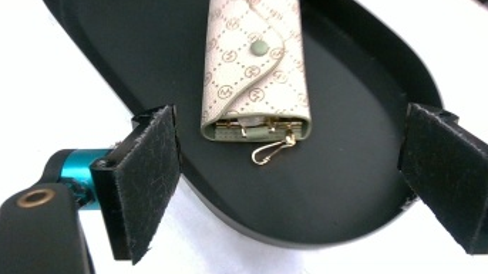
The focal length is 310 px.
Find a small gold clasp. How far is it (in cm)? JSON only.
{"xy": [288, 142], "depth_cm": 18.4}
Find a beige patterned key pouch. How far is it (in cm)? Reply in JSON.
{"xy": [256, 108], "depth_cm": 16.5}
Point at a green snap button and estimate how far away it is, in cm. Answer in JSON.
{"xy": [258, 47], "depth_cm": 17.3}
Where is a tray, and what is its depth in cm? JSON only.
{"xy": [313, 200], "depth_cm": 17.2}
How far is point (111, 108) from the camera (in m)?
0.19
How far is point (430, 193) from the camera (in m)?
0.10
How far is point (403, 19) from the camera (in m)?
0.25
